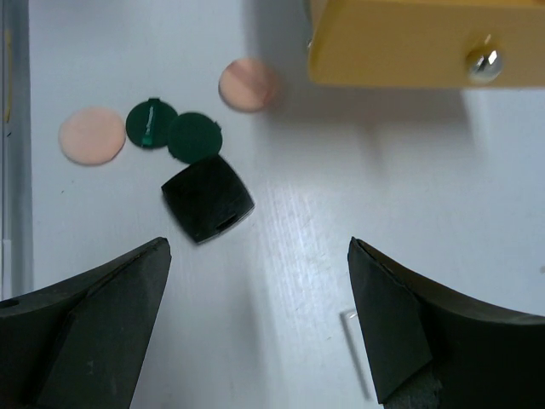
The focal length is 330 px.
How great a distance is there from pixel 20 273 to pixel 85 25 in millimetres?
260

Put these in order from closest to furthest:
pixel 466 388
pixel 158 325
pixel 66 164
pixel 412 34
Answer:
pixel 466 388, pixel 412 34, pixel 158 325, pixel 66 164

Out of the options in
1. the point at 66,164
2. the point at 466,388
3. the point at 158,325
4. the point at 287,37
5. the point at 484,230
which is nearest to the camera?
the point at 466,388

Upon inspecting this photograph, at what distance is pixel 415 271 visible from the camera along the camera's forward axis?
32.2 centimetres

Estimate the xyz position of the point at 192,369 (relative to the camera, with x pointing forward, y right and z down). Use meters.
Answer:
(0.282, -0.069, 0.136)

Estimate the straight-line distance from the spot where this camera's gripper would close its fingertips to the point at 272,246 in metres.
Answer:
0.17

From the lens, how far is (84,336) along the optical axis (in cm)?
8.3

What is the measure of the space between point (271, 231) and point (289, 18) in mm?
246

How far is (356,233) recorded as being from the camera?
325mm

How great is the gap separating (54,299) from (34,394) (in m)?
0.02

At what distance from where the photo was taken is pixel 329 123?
35.0 centimetres

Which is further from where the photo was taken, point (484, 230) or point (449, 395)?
point (484, 230)

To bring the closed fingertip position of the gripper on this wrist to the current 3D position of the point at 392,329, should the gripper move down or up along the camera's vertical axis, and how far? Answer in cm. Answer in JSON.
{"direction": "down", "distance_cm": 1.9}

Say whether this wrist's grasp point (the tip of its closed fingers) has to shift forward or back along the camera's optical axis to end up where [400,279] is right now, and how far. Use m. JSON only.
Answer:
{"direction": "back", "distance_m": 0.052}

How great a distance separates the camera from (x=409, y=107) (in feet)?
1.19

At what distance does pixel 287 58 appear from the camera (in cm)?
36.4

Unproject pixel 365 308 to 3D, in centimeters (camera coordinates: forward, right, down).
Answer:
(12.5, 3.5, 3.7)

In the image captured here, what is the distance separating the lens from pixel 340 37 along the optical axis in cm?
21.0

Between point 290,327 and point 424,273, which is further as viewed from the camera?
point 424,273

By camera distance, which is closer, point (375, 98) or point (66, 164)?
point (66, 164)

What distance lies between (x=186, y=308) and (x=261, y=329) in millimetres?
68

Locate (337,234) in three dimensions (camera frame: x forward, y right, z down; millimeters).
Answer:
(322, 63, 24)

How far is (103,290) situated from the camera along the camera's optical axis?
9.1cm

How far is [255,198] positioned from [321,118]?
11.3cm

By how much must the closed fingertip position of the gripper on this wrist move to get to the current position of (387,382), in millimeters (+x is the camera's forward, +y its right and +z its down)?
(-48, 42, 36)

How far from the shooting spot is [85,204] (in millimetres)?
305

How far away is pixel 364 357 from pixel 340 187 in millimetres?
159
